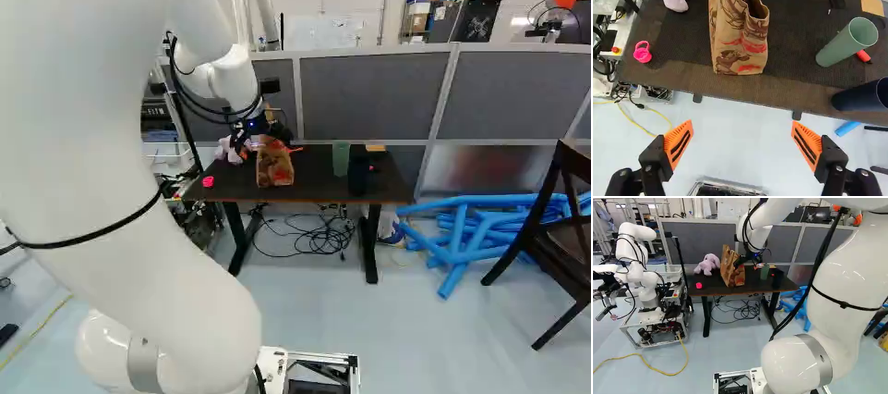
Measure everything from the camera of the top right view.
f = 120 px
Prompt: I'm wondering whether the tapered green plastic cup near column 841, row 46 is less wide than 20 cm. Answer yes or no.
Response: Yes

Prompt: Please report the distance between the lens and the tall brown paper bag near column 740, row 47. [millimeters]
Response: It's roughly 270 mm from the lens.

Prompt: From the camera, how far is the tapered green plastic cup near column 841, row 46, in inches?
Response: Its depth is about 14.4 in.

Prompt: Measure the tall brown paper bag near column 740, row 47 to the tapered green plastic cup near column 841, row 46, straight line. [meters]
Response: Around 0.321 m.

